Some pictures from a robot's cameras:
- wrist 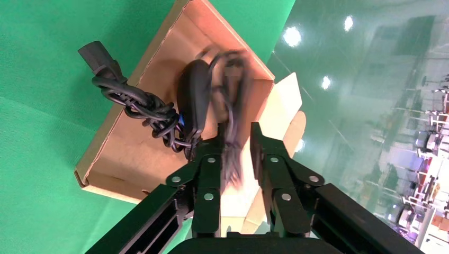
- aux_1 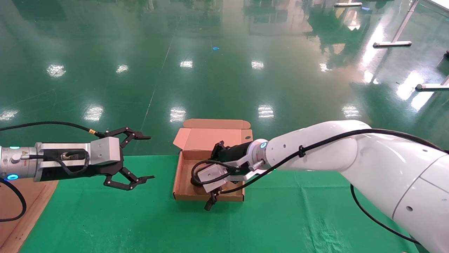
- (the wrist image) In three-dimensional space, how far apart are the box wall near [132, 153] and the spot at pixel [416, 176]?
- Approx. 4341 millimetres
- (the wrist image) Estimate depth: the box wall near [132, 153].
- Approx. 286 millimetres
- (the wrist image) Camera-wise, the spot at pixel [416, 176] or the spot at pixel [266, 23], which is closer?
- The spot at pixel [266, 23]
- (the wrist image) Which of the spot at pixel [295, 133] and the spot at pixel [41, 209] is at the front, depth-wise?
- The spot at pixel [41, 209]
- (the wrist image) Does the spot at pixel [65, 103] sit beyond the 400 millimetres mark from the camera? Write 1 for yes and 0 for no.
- 0
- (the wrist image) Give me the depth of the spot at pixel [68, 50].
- Approx. 226 millimetres
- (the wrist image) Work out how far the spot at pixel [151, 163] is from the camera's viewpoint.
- Approx. 305 millimetres
